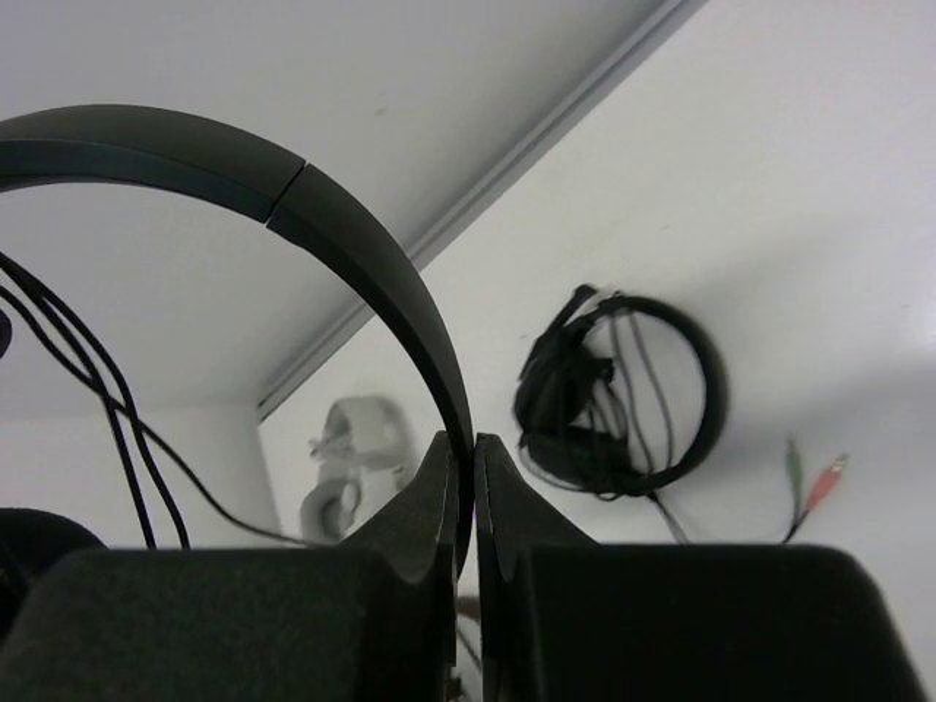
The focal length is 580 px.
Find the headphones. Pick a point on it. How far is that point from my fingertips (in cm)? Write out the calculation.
Where the fingertips would meet: pixel (467, 441), depth ≈ 14.9 cm
Headphones: pixel (560, 373), depth ≈ 49.2 cm
Ahead = object depth - fingertip depth = 49.2 - 14.9 = 34.3 cm
Right of the fingertips ≈ 7.3 cm
Down from the fingertips ≈ -0.8 cm
Distance = √(ahead² + right² + down²) = √(34.3² + 7.3² + (-0.8)²) = 35.1 cm
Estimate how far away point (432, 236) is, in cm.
72.1
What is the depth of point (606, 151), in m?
0.53
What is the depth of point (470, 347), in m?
0.66
